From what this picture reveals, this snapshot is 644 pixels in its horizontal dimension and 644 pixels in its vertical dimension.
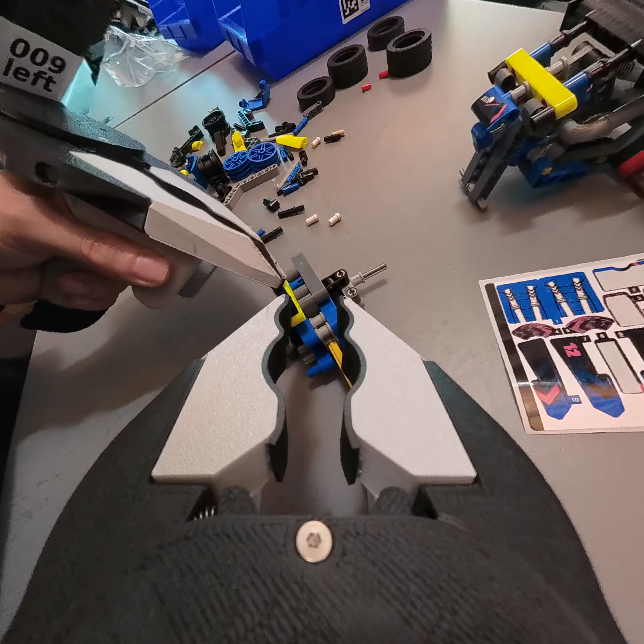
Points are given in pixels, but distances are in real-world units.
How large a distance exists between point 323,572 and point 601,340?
0.534 ft

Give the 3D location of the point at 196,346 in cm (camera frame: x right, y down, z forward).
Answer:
(-9.2, 1.8, 22.2)

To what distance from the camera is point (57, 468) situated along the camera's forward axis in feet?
0.67

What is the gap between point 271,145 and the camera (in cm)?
30.9

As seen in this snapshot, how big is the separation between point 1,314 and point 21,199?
1.251 feet

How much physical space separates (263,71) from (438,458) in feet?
1.86

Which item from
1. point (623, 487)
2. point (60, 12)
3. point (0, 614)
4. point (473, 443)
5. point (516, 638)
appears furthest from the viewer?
point (0, 614)

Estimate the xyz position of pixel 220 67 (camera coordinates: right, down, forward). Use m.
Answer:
(-0.179, -0.445, 0.544)

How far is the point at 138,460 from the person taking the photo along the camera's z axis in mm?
64

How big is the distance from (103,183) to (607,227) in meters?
0.25

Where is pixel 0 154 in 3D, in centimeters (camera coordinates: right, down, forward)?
(-13.3, -6.9, 12.5)

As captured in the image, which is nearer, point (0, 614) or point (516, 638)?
point (516, 638)

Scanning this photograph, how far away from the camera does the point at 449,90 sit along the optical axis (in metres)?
0.28

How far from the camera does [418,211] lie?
22.1 cm

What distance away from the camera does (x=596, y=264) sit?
16.2 centimetres

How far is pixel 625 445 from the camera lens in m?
0.12

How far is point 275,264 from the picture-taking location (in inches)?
6.20

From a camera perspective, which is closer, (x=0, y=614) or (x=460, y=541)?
(x=460, y=541)

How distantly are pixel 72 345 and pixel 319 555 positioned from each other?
1.022 ft

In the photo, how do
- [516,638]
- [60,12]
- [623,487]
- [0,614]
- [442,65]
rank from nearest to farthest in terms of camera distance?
1. [516,638]
2. [623,487]
3. [60,12]
4. [0,614]
5. [442,65]

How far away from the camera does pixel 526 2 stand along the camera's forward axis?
326mm

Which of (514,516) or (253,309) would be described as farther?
(253,309)

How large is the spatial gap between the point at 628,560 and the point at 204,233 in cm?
20.1
